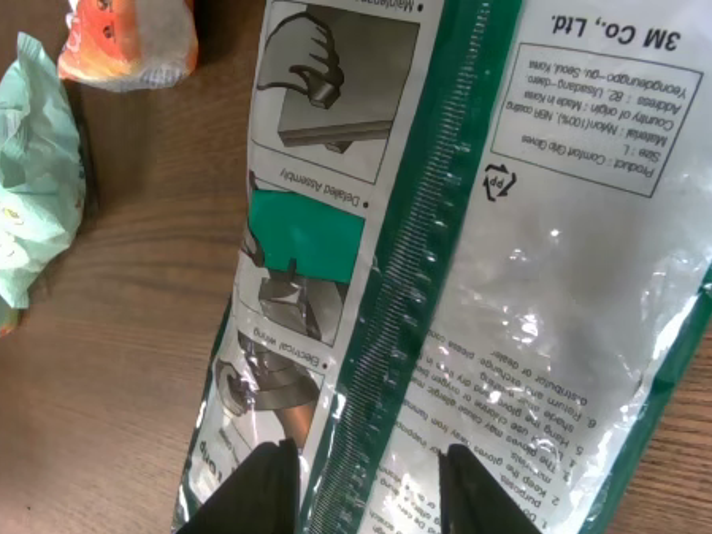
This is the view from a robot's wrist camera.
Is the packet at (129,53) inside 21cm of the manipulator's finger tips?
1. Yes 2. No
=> 1.
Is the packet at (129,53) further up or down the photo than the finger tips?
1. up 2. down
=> 1.
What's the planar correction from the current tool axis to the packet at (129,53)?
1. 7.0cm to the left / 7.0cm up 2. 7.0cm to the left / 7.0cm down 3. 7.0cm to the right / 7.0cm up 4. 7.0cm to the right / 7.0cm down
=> 1.
